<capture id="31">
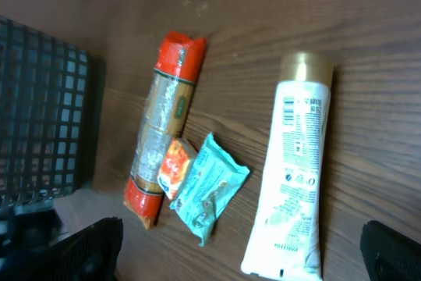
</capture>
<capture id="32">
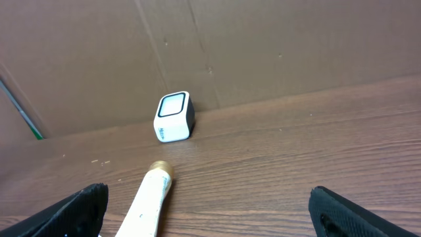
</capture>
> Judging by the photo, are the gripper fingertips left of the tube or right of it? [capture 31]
left
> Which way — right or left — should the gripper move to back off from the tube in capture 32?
right
